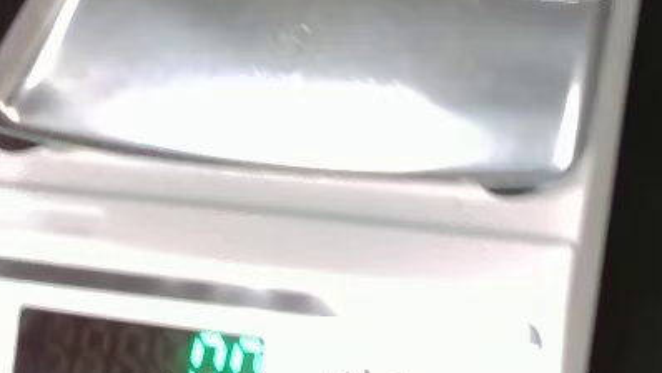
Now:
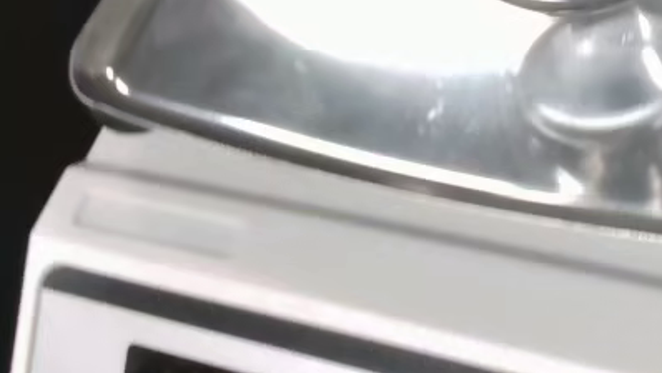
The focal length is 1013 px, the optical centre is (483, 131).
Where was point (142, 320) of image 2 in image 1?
[30, 288]
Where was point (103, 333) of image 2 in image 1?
[0, 301]
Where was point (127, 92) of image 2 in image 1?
[17, 119]
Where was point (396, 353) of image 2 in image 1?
[220, 290]
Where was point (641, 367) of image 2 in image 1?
[387, 279]
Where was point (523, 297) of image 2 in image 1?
[309, 242]
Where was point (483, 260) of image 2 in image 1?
[281, 221]
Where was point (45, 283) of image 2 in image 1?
out of view
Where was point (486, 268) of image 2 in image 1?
[284, 227]
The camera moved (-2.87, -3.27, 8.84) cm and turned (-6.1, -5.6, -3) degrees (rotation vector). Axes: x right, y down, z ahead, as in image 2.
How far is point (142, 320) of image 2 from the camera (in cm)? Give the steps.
Same point in image 1: (30, 288)
Lens distortion: small
Without the rotation = (30, 288) rotated by (6.1, 5.6, 3) degrees = (143, 155)
Shift in y = 155 - 320 = -165 px
Pixels from centre = 155 - 131 = 24 px
Depth = (focal length * move down - pixels from centre * move ahead) / shift = (1013 * (-3.27) - 24 * 8.84) / (-165) = (-3312.51 - 212.16) / (-165) = -3524.67 / (-165) = 21.4 cm
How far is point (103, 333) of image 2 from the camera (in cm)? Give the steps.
Same point in image 1: (0, 301)
Lens distortion: small
Without the rotation = (0, 301) rotated by (6.1, 5.6, 3) degrees = (116, 165)
Shift in y = 165 - 333 = -168 px
Pixels from centre = 165 - 131 = 34 px
Depth = (focal length * move down - pixels from centre * move ahead) / shift = (1013 * (-3.27) - 34 * 8.84) / (-168) = (-3312.51 - 300.56) / (-168) = -3613.07 / (-168) = 21.5 cm
